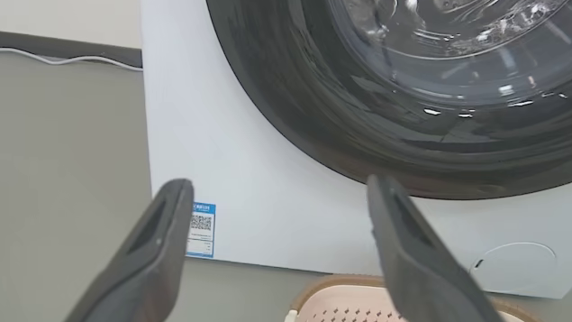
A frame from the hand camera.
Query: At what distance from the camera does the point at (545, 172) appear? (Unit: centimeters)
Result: 46.8 centimeters or so.
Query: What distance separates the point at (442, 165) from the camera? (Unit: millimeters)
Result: I'd say 473 millimeters.
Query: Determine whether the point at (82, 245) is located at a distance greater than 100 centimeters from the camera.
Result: no
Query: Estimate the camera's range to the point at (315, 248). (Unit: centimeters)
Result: 62.6 centimeters or so.
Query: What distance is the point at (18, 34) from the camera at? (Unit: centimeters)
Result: Estimated at 120.6 centimeters.
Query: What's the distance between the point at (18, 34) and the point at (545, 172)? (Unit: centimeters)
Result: Looks like 130.4 centimeters.
